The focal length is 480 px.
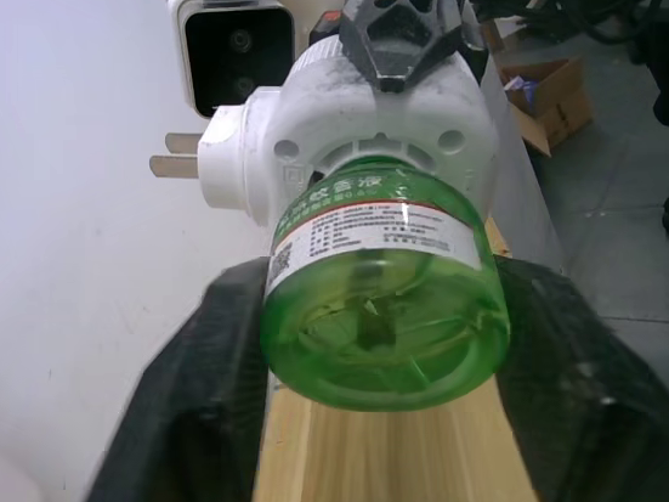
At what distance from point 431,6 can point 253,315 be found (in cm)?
7.8

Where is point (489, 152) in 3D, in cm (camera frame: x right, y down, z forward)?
(3.3, -2.1, 10.2)

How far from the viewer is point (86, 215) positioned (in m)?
0.397

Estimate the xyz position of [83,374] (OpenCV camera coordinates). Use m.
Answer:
(-0.175, 0.086, 0.334)

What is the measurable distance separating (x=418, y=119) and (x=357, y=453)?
363mm

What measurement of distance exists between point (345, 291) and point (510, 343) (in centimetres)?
3.1

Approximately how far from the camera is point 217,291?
3.08 inches

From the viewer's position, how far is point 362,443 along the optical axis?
40.8cm

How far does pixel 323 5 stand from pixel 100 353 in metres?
0.295

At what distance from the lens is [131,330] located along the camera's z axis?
1.282 ft

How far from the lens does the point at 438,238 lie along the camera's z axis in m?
0.072

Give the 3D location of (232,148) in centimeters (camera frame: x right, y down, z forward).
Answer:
(-2.4, -2.4, 11.2)

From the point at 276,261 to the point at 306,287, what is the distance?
1.0 centimetres

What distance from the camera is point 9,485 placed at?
237 millimetres

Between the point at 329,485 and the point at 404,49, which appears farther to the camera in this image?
the point at 329,485

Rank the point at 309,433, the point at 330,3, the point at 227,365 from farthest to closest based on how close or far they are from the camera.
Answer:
the point at 309,433 > the point at 330,3 > the point at 227,365

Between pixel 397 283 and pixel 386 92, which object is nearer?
pixel 397 283

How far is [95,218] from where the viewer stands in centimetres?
40.5

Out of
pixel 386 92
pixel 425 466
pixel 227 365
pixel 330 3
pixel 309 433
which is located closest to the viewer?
pixel 227 365

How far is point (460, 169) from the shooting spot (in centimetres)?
10.4

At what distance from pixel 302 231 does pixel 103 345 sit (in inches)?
13.26

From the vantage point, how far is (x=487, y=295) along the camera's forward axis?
7.1cm

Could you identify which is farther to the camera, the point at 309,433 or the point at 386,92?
the point at 309,433
